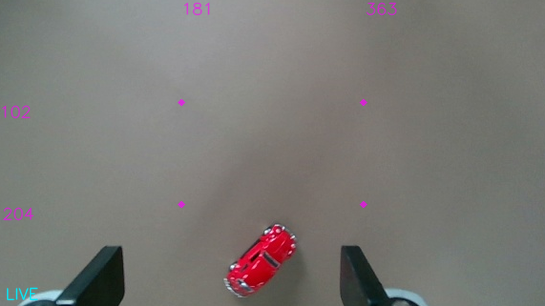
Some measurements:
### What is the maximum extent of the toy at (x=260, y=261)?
0.11 m

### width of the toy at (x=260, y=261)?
0.05 m

